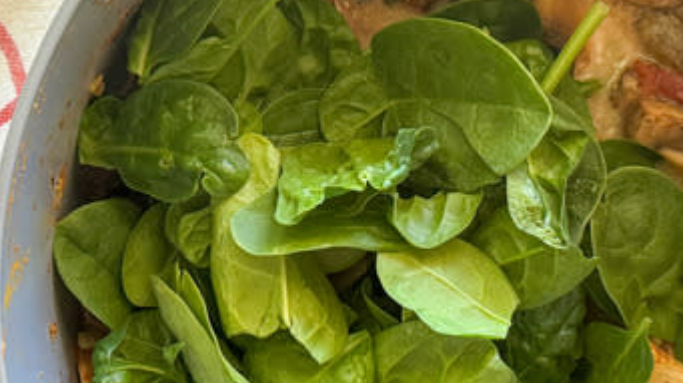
Question: Depth reading at the fresh spinach at 461,91? Measure in cm. Round it. Tell me briefly.
Answer: Depth: 45 cm.

Question: Could you work out the distance between the spot at 463,335 and the fresh spinach at 461,91? Measure in cm. Round it. Tell me briefly.
Answer: About 6 cm apart.

Question: What's the depth of the spot at 445,187 in this frame? Measure in cm. Round it. Answer in a sentence.
Answer: The spot at 445,187 sits about 47 cm away.

